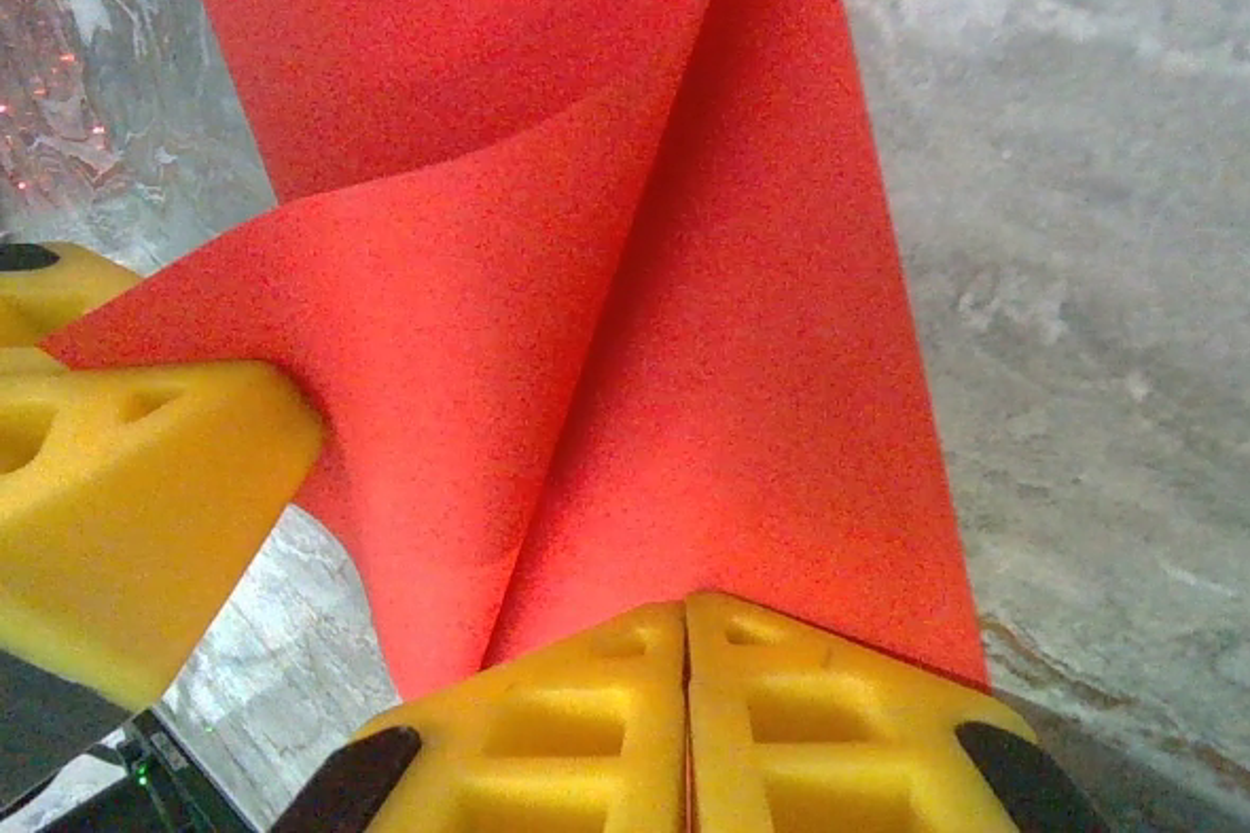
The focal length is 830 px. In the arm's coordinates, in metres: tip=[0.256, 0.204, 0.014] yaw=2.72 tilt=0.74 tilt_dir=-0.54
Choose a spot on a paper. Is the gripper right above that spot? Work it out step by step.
Paper: at (573, 272)
Going straight down, the gripper lands at: (700, 630)
Offset right in the picture ≈ -0.008 m
Offset up in the picture ≈ 0.043 m
Picture right, in the arm's axes = (cos(yaw), sin(yaw)) = (cos(2.72), sin(2.72)) = (-0.912, 0.409)
Picture up, in the arm's axes = (-sin(yaw), cos(yaw)) = (-0.409, -0.912)
Move = offset right × picture right + offset up × picture up = -0.008 × (-0.912, 0.409) + 0.043 × (-0.409, -0.912) = (-0.010, -0.042) m
Goal = tip + move = (0.256, 0.204) + (-0.010, -0.042) = (0.246, 0.162) m
Length of the move = √((-0.010)² + (-0.042)²) = 0.043 m
Lined up (within 0.02 m)? 0.043 ≥ 0.02, so no
